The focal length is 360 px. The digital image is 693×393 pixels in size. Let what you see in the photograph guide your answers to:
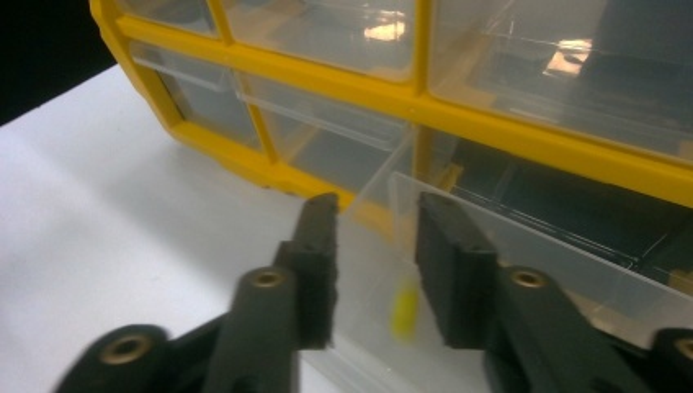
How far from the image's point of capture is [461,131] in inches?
5.78

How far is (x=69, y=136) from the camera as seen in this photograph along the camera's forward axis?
1.242 feet

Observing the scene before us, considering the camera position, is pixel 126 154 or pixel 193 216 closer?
pixel 193 216

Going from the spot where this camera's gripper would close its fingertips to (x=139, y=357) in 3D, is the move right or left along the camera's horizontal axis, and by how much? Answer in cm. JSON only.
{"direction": "left", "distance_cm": 4.1}

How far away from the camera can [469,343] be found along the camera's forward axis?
0.079 meters

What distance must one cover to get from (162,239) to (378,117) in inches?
7.88

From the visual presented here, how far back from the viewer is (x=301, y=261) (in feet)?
0.246

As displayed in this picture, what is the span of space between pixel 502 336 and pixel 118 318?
0.251m

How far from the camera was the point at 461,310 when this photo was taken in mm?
77

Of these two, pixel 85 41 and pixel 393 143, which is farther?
pixel 85 41

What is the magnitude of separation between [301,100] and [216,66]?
7.0cm

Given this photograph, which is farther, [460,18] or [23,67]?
[23,67]

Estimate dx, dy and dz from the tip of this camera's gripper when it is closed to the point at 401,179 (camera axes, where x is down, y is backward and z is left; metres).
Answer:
(-0.014, -0.038, -0.015)

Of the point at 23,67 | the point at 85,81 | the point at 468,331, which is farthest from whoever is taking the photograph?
the point at 85,81

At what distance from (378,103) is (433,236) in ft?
0.299

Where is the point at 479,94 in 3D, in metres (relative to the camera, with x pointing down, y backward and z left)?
(-0.040, -0.138, -0.052)

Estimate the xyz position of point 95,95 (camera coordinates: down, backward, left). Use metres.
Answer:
(-0.121, -0.427, 0.303)

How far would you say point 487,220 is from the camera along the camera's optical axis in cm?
13.5

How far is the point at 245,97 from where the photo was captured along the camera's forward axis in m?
0.216

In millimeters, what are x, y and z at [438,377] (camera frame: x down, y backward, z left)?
(97, -190, -50)

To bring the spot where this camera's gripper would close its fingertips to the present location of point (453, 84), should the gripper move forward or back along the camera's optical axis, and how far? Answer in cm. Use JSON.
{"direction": "forward", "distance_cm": 3.0}

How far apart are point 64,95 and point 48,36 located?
0.249 feet

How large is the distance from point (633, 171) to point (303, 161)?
19.1cm

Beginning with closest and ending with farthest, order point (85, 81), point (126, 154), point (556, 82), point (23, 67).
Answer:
point (556, 82), point (126, 154), point (23, 67), point (85, 81)

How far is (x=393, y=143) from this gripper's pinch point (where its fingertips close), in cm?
6.8

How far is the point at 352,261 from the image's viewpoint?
0.241 m

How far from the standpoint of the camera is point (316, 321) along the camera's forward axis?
3.01 inches
